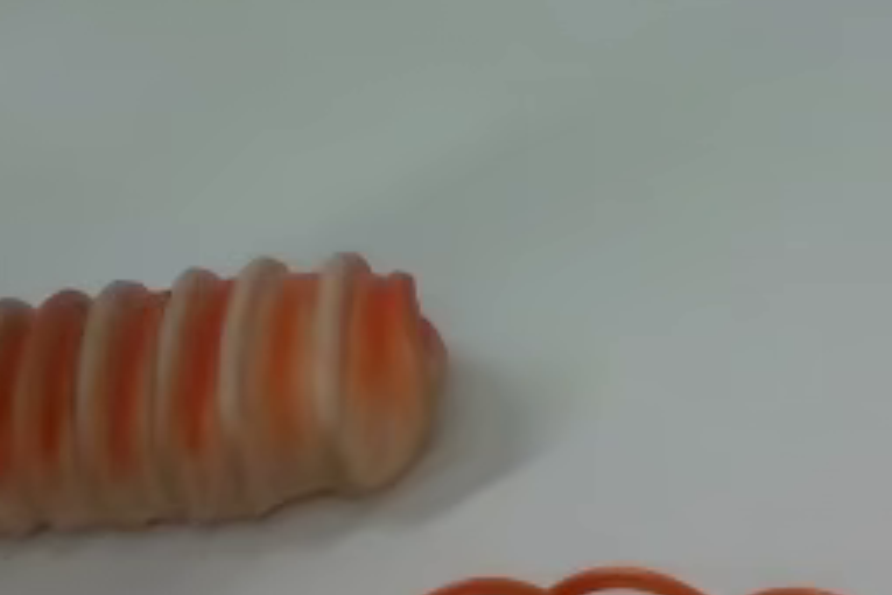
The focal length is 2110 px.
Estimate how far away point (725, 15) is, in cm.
60.0
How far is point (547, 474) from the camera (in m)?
0.453
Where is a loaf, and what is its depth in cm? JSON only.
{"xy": [141, 397], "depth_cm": 45.7}
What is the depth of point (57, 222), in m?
0.613
